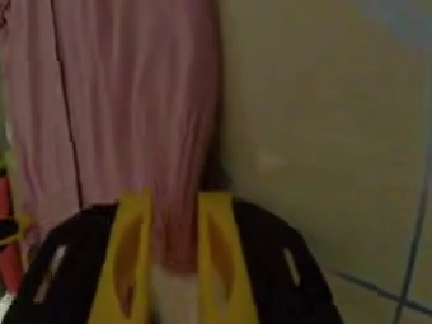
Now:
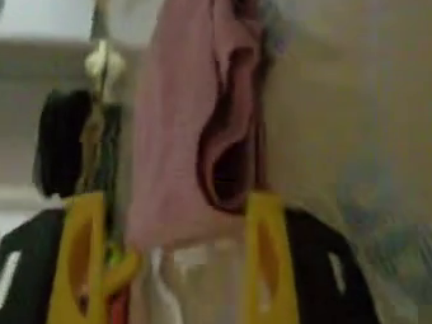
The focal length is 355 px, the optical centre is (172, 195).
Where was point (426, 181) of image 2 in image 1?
[112, 18]
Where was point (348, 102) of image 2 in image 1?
out of view
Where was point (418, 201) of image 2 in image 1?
[111, 29]
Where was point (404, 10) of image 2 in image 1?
out of view
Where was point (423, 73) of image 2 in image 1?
out of view
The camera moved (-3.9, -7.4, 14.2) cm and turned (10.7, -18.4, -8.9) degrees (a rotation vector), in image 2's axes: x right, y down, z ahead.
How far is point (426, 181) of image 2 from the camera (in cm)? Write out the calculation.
Same point in image 1: (112, 18)
Lens distortion: too large to triangulate
Estimated depth ≈ 11.0 cm
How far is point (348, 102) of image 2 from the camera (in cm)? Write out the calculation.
Same point in image 1: out of view, so can't triangulate
Estimated depth ≈ 14.8 cm
